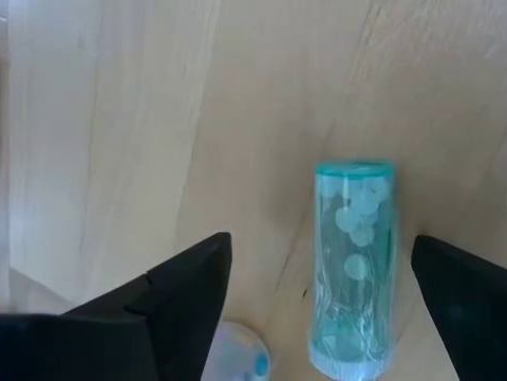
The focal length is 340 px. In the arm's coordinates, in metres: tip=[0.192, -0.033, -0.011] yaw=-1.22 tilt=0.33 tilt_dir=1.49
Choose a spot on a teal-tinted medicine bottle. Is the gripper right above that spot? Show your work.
Teal-tinted medicine bottle: at (354, 269)
Where the gripper would land: (325, 253)
Offset right in the picture ≈ 0.011 m
Offset up in the picture ≈ 0.001 m
Picture right, in the arm's axes = (cos(yaw), sin(yaw)) = (cos(-1.22), sin(-1.22)) = (0.344, -0.939)
Picture up, in the arm's axes = (-sin(yaw), cos(yaw)) = (0.939, 0.344)
Move = offset right × picture right + offset up × picture up = 0.011 × (0.344, -0.939) + 0.001 × (0.939, 0.344) = (0.005, -0.010) m
Target = tip + move = (0.192, -0.033) + (0.005, -0.010) = (0.197, -0.043) m
Distance to move = √(0.005² + (-0.010)²) = 0.011 m
Lined up (within 0.02 m)? 0.011 < 0.02, so yes
